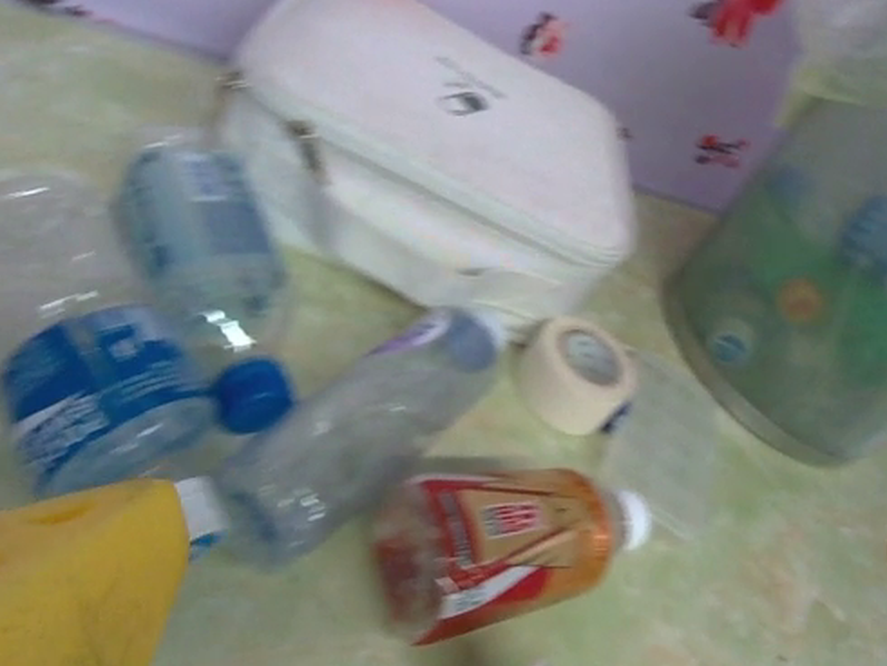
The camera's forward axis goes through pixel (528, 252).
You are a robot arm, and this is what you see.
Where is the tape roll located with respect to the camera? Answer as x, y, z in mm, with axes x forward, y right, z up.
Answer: [416, 27, -72]
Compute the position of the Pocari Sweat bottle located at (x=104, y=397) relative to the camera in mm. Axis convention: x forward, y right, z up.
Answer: [241, -145, -49]
